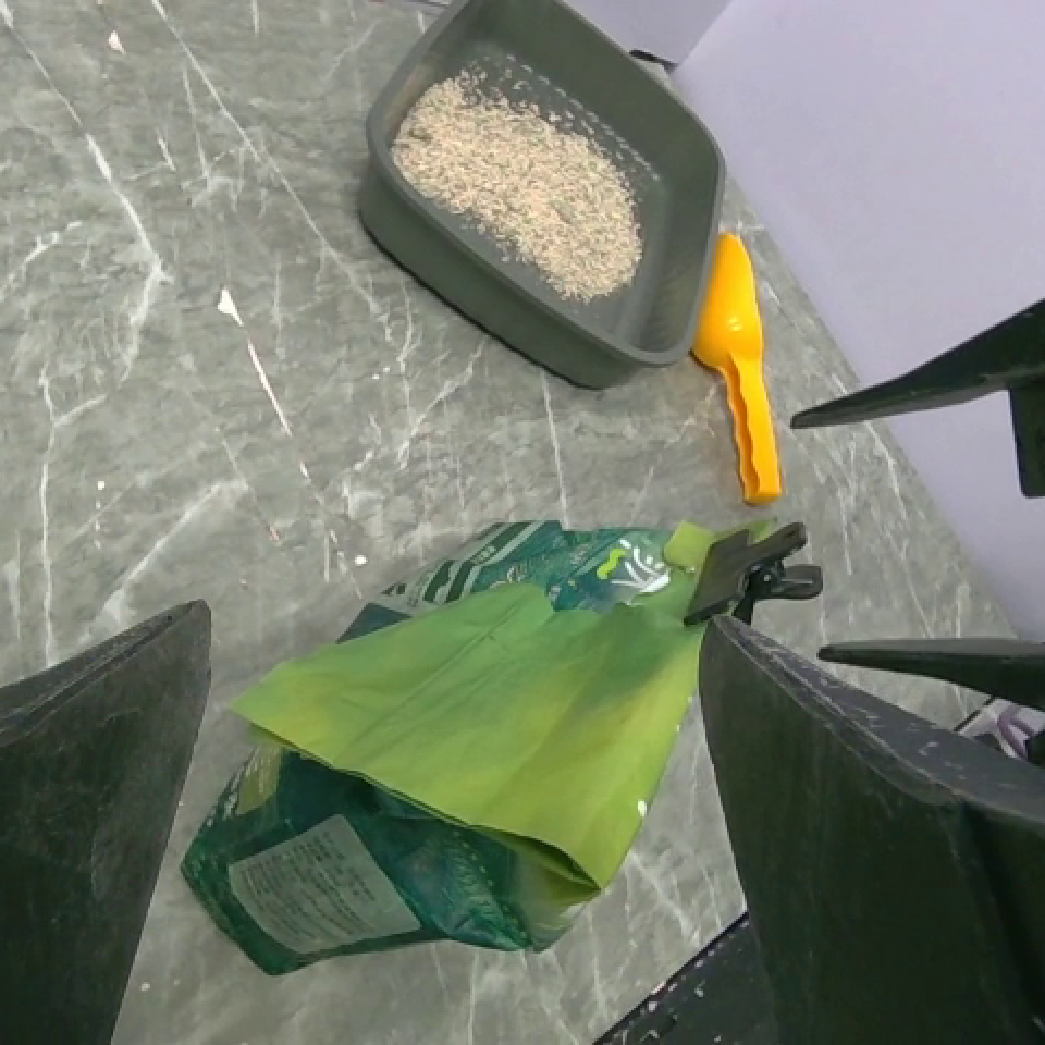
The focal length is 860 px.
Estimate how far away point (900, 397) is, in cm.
28.0
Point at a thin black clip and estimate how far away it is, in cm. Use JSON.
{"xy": [743, 575], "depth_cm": 30.7}
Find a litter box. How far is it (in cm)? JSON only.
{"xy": [530, 48], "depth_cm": 72.3}
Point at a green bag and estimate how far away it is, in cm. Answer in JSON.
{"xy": [449, 782], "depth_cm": 21.4}
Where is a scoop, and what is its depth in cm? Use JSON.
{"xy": [730, 347], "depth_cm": 65.1}
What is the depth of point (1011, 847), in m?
0.06
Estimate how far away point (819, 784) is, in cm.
9.5
